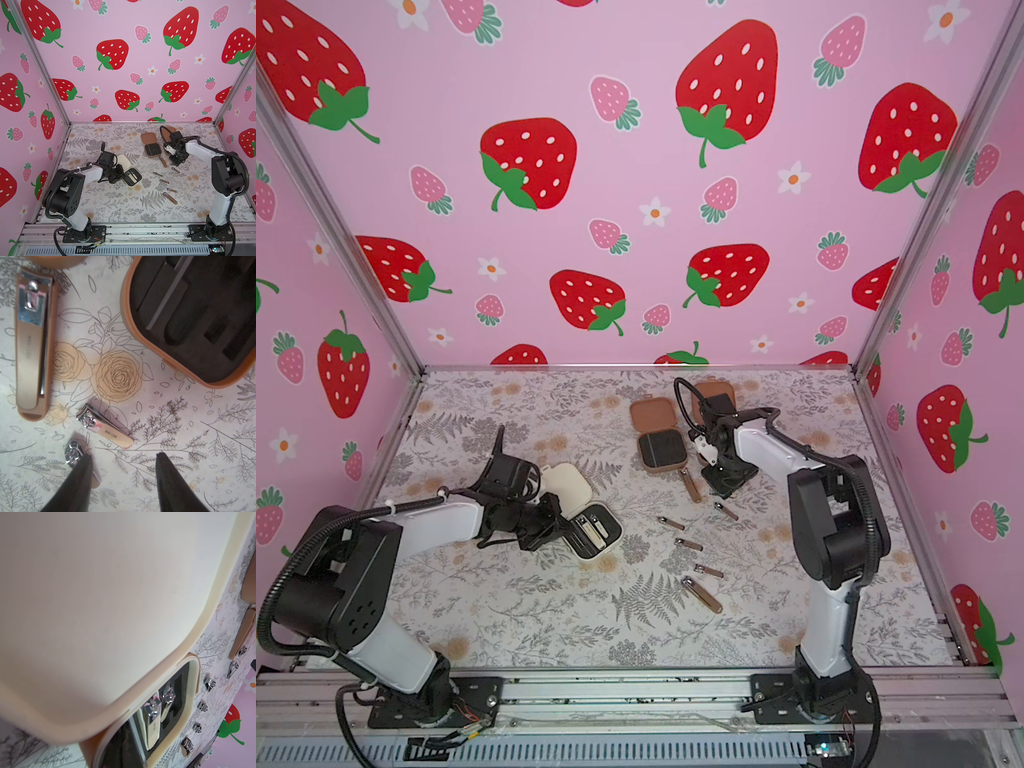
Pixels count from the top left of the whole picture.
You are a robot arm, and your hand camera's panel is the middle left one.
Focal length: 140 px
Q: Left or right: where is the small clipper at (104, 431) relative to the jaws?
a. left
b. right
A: a.
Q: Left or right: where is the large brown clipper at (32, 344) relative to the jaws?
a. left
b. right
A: a.
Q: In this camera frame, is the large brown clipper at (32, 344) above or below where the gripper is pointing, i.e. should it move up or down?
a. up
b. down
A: a.
